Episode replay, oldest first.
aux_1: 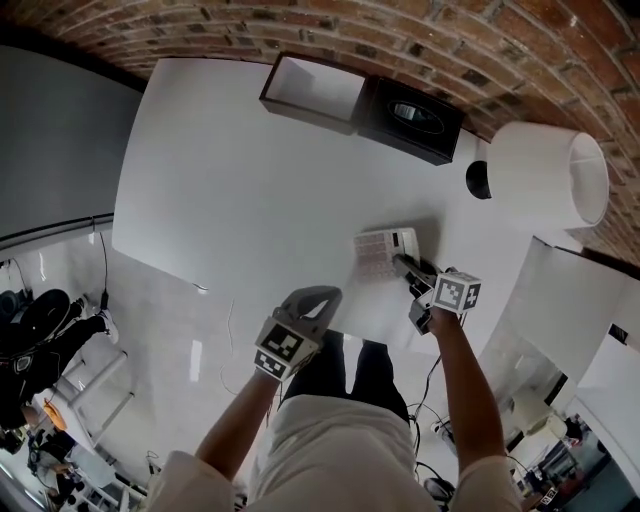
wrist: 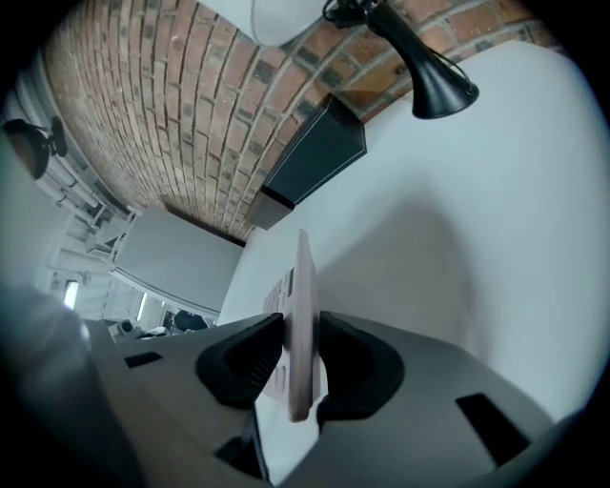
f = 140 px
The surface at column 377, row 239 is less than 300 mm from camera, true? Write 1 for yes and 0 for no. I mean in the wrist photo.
1
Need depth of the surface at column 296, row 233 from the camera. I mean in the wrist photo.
285 mm.
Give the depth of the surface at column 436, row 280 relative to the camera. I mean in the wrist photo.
75 mm.
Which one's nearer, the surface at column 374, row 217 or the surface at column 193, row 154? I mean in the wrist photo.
The surface at column 374, row 217.
